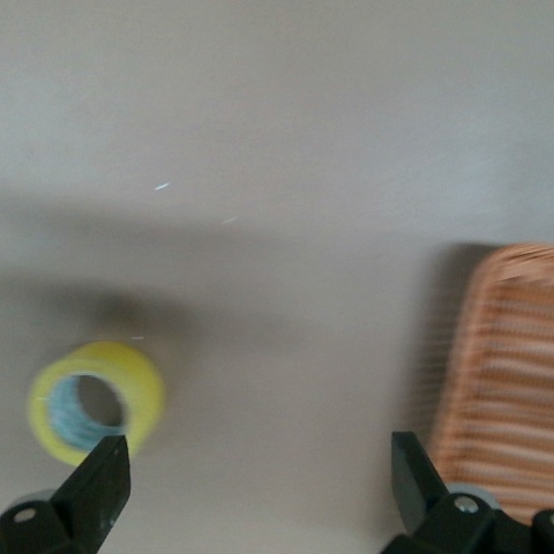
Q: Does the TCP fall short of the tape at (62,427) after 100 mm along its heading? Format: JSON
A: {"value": true}
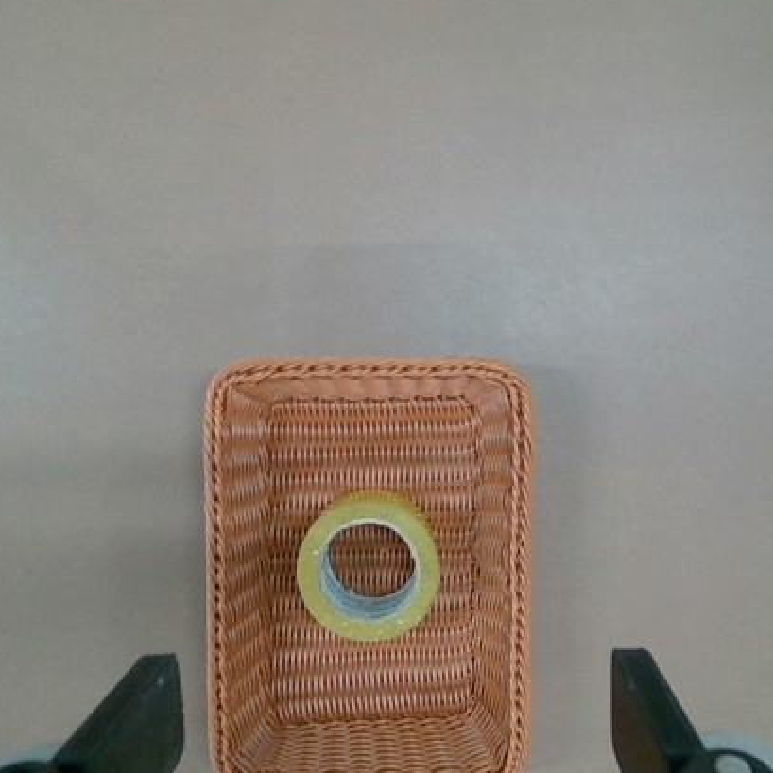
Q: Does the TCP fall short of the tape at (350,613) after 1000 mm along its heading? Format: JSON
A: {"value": false}
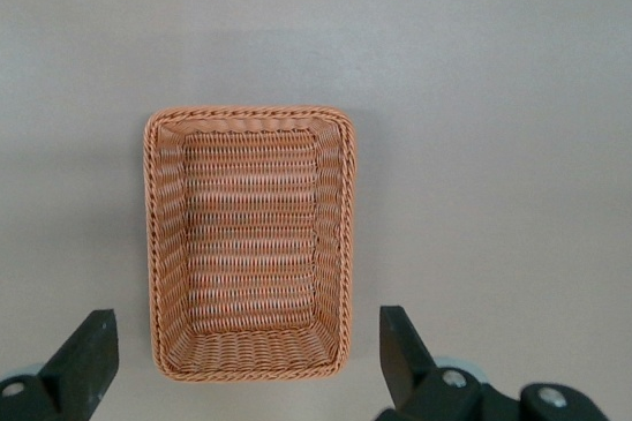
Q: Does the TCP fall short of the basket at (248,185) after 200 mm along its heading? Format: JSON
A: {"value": true}
